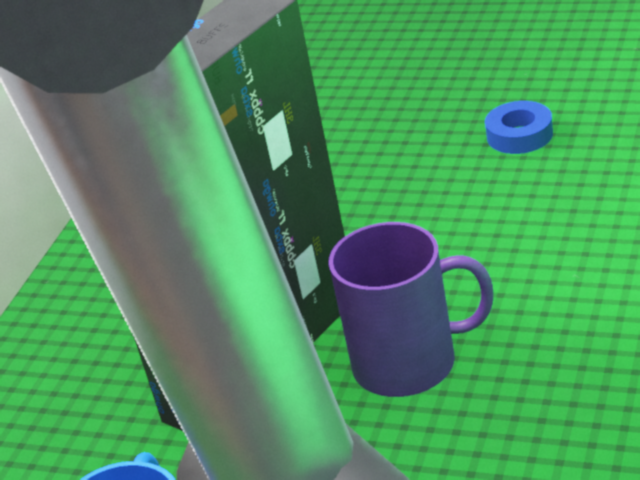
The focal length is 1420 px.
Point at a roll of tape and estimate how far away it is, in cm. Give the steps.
Position in the image: (522, 136)
Edges: (486, 127), (552, 127)
Apparent span = 552 - 486 = 66 px
True span ~ 6.1 cm
Depth = focal length * true span / apparent span = 1420 * 6.1 / 66 = 131.2 cm
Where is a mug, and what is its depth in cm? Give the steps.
Position in the image: (403, 314)
Edges: (399, 222), (434, 386)
Apparent span = sqrt((434 - 399)**2 + (386 - 222)**2) = 168 px
True span ~ 12.8 cm
Depth = focal length * true span / apparent span = 1420 * 12.8 / 168 = 108.2 cm
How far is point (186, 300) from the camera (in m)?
0.643
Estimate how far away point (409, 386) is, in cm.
108.2
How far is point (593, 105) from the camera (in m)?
1.370
